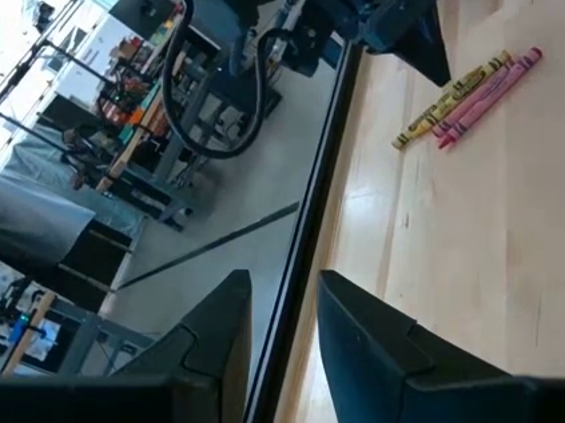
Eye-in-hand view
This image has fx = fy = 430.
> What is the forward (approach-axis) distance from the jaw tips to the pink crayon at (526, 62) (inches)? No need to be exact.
Roughly 9in.
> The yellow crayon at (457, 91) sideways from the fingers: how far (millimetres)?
My estimate is 160mm to the right.
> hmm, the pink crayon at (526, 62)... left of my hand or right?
Right, no doubt.
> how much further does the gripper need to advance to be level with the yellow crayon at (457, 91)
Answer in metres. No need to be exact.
Still 0.27m.
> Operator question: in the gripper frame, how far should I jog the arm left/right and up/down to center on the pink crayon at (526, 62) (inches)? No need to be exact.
You'd move 7in to the right and 2in up.
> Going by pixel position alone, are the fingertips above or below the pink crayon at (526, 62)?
In the camera image, the fingertips are below the pink crayon at (526, 62).
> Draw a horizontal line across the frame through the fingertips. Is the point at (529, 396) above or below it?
In the frame, the point at (529, 396) is below the fingertips.
